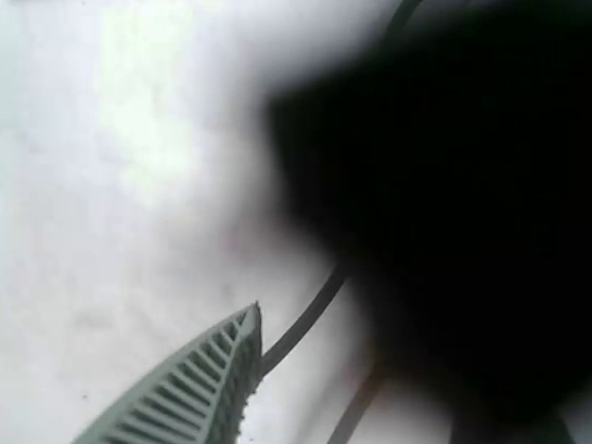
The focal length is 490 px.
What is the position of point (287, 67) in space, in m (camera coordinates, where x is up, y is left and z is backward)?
(0.043, 0.002, -0.136)

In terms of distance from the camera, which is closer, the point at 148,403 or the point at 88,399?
the point at 148,403

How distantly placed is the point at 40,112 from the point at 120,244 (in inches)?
1.74

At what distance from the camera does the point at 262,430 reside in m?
0.138

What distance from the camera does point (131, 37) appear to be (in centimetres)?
13.8

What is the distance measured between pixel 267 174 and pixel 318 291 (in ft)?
0.117

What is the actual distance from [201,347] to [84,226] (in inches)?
2.36

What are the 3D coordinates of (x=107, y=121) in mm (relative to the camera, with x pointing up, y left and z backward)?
(28, 53, -138)

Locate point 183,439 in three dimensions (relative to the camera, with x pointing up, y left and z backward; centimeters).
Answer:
(-3.6, 1.9, -8.1)

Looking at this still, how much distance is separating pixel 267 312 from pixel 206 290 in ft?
0.060

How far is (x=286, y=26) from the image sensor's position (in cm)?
13.6

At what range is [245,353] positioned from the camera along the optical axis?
0.357 feet

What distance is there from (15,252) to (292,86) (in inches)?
3.64

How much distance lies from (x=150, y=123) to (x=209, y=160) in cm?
2.0

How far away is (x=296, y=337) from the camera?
0.137 metres

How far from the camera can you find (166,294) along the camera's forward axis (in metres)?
0.139

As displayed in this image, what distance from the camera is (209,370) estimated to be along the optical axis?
9.7 centimetres

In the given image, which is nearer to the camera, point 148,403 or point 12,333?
point 148,403

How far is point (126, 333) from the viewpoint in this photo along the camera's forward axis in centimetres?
14.0

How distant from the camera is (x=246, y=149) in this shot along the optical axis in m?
0.137

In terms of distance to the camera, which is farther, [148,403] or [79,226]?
[79,226]
